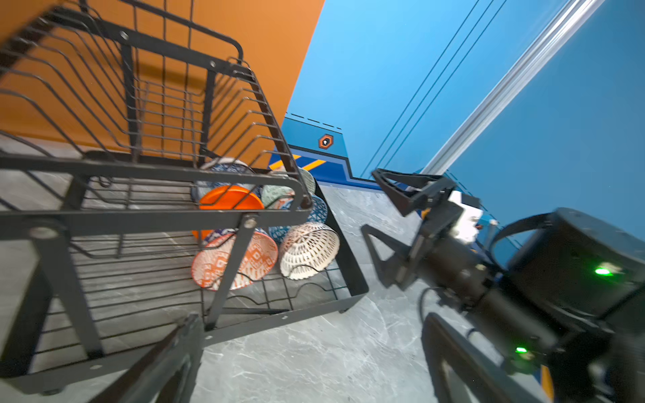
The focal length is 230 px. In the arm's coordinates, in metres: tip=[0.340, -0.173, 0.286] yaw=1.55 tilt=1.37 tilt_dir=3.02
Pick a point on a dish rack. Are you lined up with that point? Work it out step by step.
Dish rack: at (157, 175)
Spot straight below the gripper: below the picture
Gap right in the picture ≈ -0.085 m
Gap up in the picture ≈ 0.055 m
Picture right, in the arm's axes = (cos(yaw), sin(yaw)) = (cos(1.55), sin(1.55)) = (0.021, 1.000)
Picture up, in the arm's axes = (-sin(yaw), cos(yaw)) = (-1.000, 0.021)
Move = gap right · picture right + gap up · picture up = -0.085 · (0.021, 1.000) + 0.055 · (-1.000, 0.021) = (-0.057, -0.084) m
Goal = tip + move = (0.340, -0.173) + (-0.057, -0.084) = (0.283, -0.257) m
Length of the move = √((-0.057)² + (-0.084)²) = 0.102 m
Lined up (within 0.02 m)? 0.102 ≥ 0.02, so no
